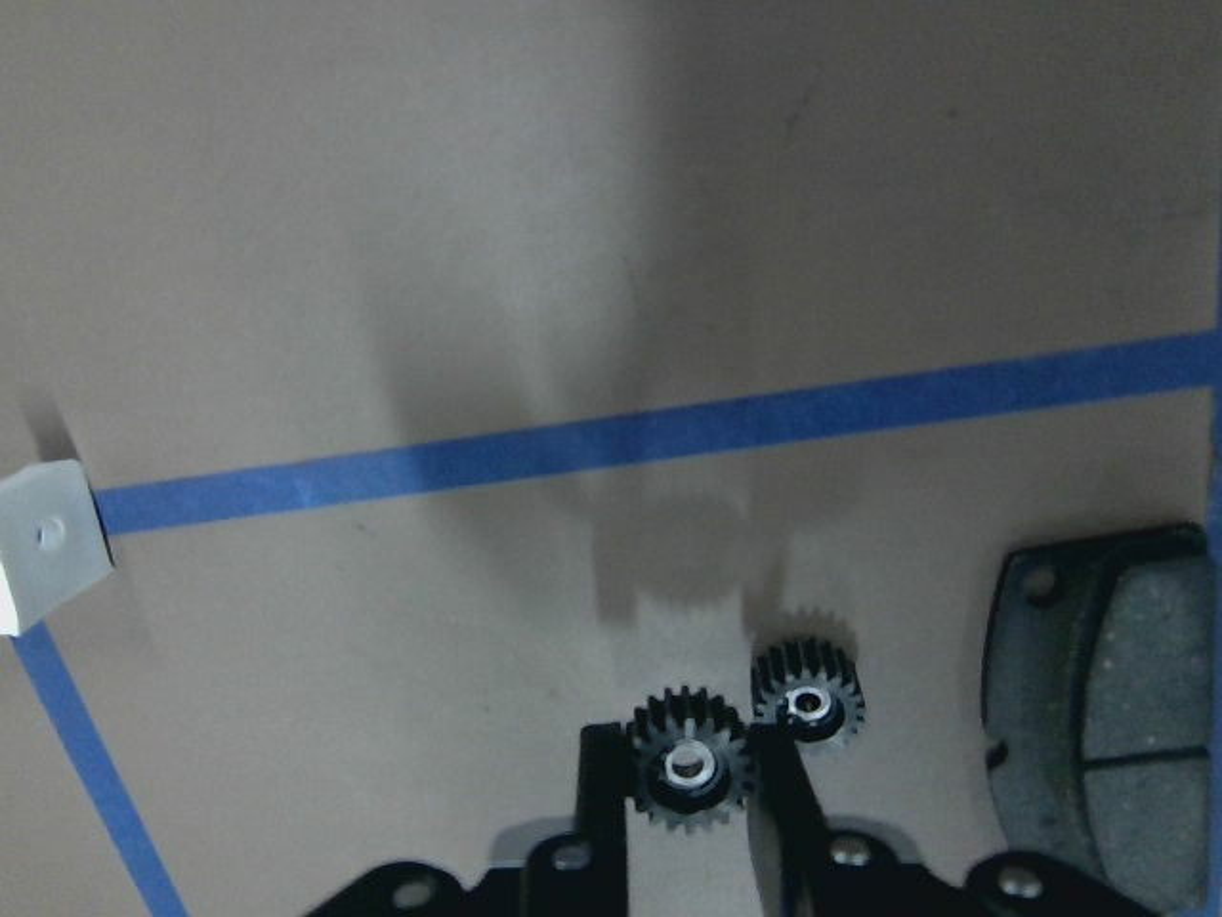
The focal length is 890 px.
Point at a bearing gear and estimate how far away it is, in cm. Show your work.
Pixel: (690, 736)
Endpoints: (683, 688), (698, 825)
Apparent size = √((698 - 683)² + (825 - 688)²) = 138 px
Real size ≈ 2.3 cm
Depth = focal length · real size / apparent size = 890 · 2.3 / 138 = 14.8 cm
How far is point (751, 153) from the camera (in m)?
0.143
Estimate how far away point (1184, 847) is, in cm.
17.8
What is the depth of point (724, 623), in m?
0.176
